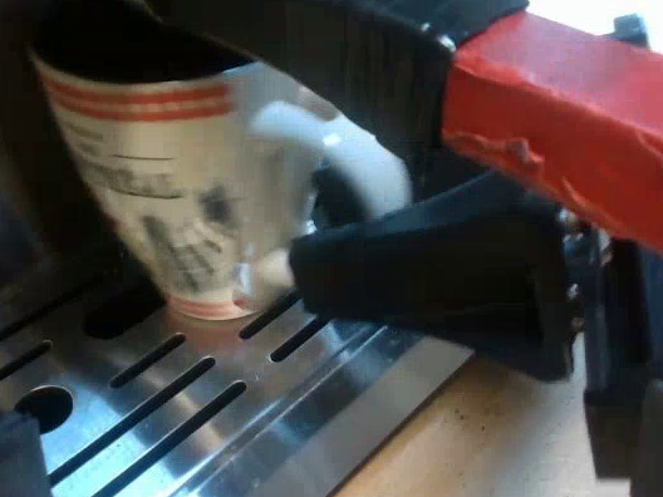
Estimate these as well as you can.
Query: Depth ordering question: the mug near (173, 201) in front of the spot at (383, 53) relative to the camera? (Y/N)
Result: N
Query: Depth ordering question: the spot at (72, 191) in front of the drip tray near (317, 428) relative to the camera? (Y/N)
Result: N
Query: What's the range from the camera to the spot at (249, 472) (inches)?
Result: 9 inches
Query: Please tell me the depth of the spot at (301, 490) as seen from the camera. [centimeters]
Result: 24 centimeters
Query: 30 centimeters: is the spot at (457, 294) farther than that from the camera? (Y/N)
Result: N
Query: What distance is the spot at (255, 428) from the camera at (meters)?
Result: 0.23 meters
